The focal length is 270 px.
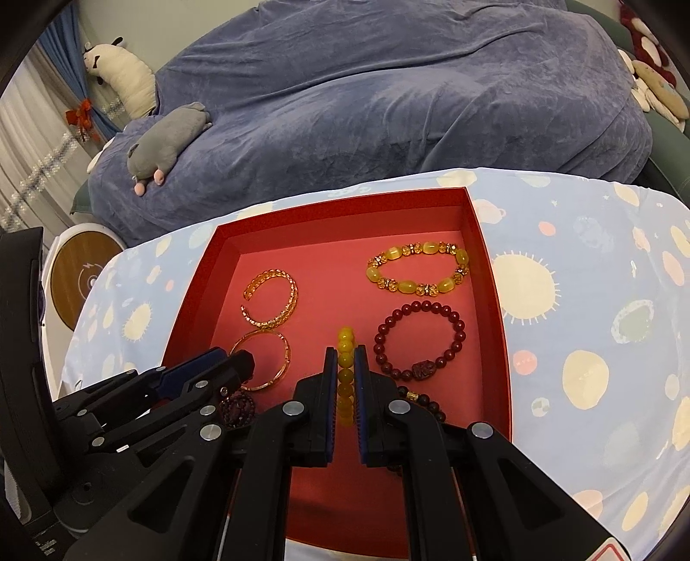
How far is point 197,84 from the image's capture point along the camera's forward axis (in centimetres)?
86.2

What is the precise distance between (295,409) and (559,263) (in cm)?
23.4

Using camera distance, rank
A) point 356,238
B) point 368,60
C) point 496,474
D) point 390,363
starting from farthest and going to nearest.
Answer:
1. point 368,60
2. point 356,238
3. point 390,363
4. point 496,474

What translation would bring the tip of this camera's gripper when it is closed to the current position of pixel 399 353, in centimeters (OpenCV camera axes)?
(3.6, 0.8, 5.4)

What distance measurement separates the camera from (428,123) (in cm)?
54.6

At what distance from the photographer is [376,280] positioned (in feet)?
0.712

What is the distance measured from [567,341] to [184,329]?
0.312 m

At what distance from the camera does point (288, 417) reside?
0.069 meters

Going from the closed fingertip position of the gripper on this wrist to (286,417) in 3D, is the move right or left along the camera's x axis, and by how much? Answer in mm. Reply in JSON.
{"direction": "left", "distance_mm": 18}

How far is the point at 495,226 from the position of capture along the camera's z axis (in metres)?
0.215

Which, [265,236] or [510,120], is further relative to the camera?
[510,120]

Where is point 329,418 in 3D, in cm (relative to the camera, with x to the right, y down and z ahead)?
(-0.5, 3.8, 7.4)

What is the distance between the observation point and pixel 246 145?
0.666 meters

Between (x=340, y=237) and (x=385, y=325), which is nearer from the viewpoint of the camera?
(x=385, y=325)

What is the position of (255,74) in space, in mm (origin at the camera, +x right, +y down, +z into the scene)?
(-378, -894, 787)

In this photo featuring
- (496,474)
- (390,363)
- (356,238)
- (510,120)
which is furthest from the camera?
(510,120)

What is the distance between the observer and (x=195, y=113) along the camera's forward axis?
32.46 inches

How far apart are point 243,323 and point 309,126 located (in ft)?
1.946

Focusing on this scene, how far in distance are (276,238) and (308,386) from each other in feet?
0.657

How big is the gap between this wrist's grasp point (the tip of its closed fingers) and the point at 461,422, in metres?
0.088

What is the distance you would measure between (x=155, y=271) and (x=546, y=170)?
951mm

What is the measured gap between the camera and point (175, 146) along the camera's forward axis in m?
0.751

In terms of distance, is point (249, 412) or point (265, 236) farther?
point (265, 236)

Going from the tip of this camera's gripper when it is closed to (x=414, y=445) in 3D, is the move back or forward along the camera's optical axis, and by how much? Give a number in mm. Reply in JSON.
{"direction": "back", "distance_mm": 72}

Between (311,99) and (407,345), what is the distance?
80.3cm

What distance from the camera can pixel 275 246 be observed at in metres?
0.270

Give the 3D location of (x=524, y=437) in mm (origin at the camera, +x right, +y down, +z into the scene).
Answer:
(115, 95, 126)
